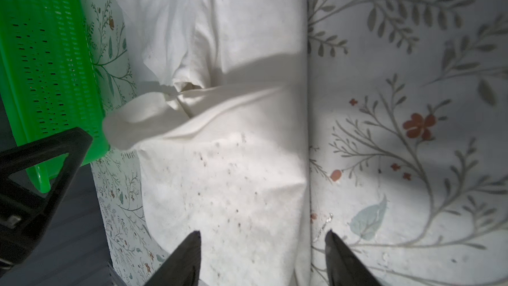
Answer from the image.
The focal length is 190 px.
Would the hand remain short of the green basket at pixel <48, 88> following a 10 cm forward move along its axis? Yes
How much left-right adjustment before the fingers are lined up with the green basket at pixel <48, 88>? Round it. That's 31 cm left.
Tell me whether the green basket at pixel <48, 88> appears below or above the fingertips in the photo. In the photo, the green basket at pixel <48, 88> is above the fingertips.
